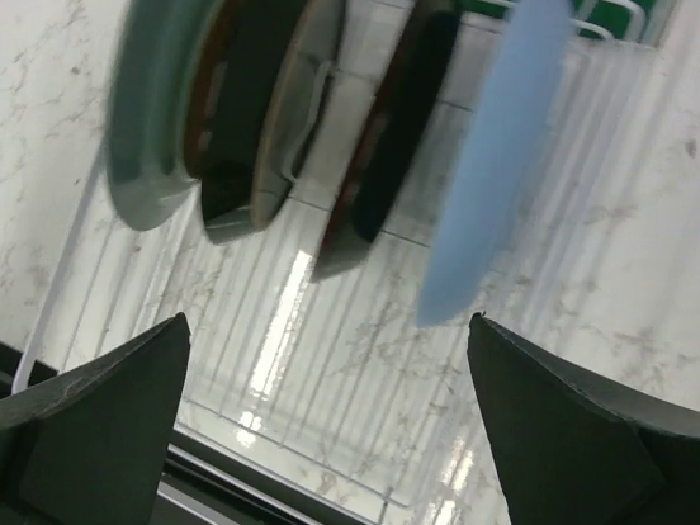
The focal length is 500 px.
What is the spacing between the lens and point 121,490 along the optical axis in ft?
0.332

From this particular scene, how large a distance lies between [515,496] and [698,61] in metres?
0.384

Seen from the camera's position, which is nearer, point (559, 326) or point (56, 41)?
point (559, 326)

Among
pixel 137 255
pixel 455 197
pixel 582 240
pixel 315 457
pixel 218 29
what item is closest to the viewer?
pixel 455 197

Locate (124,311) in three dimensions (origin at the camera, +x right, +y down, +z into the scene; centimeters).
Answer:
(-21.0, 4.6, 45.4)

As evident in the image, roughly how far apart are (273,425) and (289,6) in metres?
0.325

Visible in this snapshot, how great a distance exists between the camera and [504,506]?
382mm

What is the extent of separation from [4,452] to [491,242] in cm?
19.8

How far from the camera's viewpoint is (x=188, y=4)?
0.219 meters

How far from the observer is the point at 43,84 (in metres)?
0.480

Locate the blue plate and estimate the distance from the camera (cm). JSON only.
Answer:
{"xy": [493, 146], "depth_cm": 20.1}

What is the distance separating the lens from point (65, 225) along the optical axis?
470mm

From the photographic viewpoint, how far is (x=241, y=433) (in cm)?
42.7

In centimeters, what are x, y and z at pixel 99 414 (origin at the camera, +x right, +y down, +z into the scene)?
(-4.7, 2.9, 9.2)

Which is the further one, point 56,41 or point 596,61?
point 56,41

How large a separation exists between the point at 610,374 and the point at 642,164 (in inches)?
6.16

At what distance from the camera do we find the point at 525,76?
0.667 ft

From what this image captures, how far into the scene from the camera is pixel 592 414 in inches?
3.13
